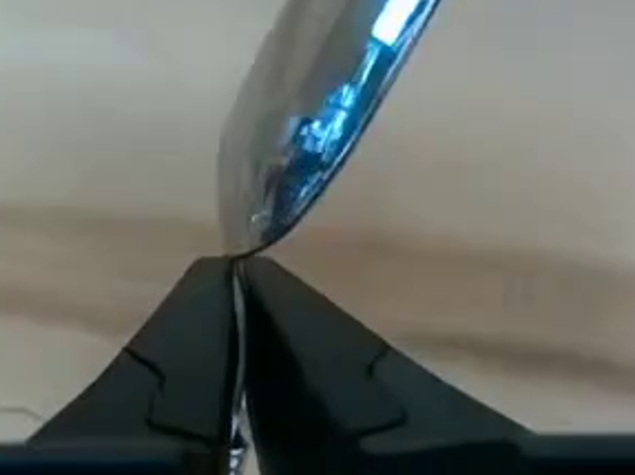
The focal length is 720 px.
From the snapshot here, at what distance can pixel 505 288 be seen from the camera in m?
0.148

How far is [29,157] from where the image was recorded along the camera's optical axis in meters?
0.141

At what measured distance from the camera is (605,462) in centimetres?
3.9

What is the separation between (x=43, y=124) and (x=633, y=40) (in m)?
0.112

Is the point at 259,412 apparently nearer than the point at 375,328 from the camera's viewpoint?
Yes

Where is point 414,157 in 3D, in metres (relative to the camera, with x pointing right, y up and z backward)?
(0.018, 0.015, -0.142)

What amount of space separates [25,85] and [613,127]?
113mm

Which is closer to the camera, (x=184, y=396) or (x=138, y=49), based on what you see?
(x=184, y=396)

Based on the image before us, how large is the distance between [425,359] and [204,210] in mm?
52

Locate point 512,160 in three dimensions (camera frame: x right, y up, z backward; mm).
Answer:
(35, 15, -143)

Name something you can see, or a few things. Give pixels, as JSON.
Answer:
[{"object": "shiny metal spoon", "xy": [363, 45]}]

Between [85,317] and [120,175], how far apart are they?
0.031m

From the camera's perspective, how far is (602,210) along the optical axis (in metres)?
0.145

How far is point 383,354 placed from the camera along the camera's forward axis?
0.078 meters

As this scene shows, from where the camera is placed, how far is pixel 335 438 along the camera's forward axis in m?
0.066

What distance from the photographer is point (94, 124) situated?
0.140 meters

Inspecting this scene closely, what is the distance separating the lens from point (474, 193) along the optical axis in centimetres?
14.4

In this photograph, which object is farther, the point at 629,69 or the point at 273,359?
the point at 629,69
